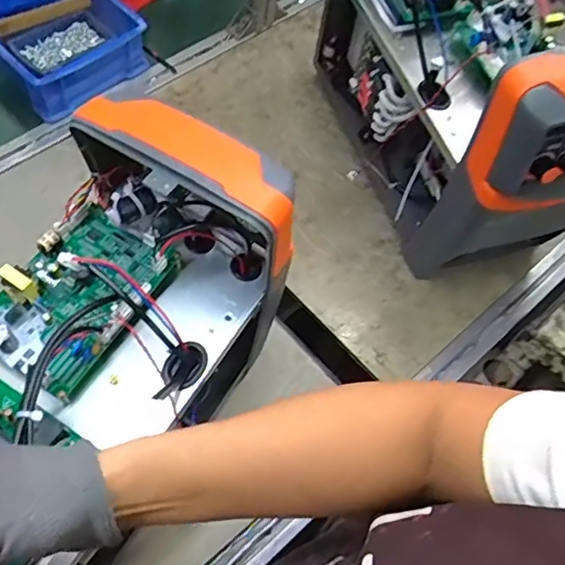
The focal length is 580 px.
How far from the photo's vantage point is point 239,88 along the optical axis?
997 mm

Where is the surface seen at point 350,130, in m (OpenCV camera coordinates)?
(0.107, -0.244, 0.953)

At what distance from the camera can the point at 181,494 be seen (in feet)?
1.049

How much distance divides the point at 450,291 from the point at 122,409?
0.528 m

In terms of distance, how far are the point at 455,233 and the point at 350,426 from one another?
48.4 centimetres

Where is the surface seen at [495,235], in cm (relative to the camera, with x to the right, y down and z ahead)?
(26.1, -5.7, 74.1)

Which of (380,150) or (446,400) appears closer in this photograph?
(446,400)

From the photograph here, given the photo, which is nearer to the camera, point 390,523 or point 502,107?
point 390,523

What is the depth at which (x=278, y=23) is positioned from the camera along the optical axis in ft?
3.538

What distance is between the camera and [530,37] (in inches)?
29.92

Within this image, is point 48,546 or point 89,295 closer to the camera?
point 48,546

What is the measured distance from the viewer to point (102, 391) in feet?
1.618

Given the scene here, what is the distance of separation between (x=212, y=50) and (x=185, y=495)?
91.2 centimetres

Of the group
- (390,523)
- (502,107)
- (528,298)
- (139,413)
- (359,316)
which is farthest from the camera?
(528,298)

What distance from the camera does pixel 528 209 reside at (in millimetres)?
703

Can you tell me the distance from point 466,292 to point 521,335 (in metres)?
0.094

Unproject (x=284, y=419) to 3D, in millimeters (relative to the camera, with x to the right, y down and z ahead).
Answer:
(0, 83, 351)

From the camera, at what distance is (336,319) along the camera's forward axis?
0.795 meters

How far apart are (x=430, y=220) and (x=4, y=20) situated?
72.4 centimetres

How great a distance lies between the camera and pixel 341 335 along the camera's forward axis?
0.782m

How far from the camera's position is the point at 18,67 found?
83.4 cm

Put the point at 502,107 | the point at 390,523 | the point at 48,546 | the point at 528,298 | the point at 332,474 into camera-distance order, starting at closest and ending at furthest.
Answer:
the point at 48,546 < the point at 390,523 < the point at 332,474 < the point at 502,107 < the point at 528,298

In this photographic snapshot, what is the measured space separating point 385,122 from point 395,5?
145 millimetres
